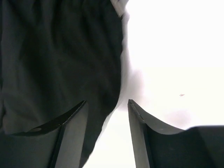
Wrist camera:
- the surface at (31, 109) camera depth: 9.2 inches
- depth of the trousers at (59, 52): 7.4 inches
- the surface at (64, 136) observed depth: 3.0 inches
